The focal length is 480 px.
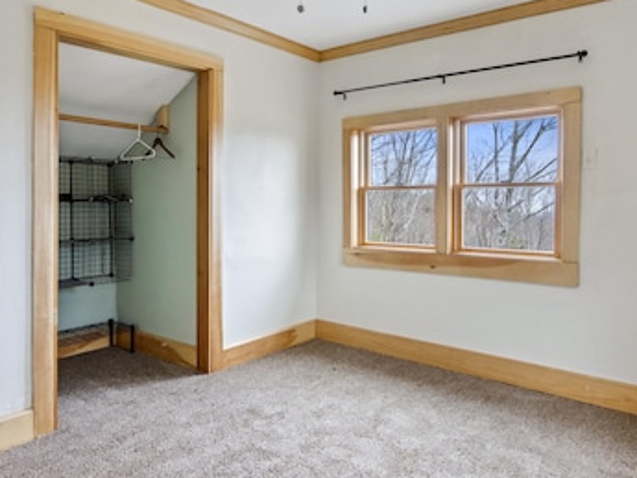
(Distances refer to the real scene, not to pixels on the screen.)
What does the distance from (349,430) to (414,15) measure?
2706 mm

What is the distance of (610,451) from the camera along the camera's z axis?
2.34 m

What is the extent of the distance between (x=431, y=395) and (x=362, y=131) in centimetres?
214

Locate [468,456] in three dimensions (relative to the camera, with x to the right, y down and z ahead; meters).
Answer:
(0.72, 1.03, 2.33)

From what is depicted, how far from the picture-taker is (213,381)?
334 cm

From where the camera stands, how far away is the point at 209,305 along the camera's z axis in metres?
3.44

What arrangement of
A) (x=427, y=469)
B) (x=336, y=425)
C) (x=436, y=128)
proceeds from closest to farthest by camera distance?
(x=427, y=469), (x=336, y=425), (x=436, y=128)

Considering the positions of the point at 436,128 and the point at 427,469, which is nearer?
the point at 427,469

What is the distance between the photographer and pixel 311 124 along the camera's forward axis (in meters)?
4.13

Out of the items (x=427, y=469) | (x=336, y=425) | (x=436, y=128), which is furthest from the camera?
(x=436, y=128)

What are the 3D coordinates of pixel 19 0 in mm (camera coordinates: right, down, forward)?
(-1492, -1201, 2390)

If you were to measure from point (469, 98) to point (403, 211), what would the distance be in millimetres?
1025

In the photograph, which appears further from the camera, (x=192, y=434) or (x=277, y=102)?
(x=277, y=102)

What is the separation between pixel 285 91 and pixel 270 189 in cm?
83

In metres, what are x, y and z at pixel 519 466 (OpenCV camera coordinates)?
(0.93, 1.04, 2.24)

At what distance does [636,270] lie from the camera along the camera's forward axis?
2.69m

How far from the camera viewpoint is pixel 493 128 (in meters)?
3.30

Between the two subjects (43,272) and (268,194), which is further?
(268,194)

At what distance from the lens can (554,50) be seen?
2.89 m

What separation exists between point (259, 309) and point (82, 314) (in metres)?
1.60

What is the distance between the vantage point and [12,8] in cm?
237

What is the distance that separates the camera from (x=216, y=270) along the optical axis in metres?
3.45

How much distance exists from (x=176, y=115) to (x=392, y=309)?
226cm
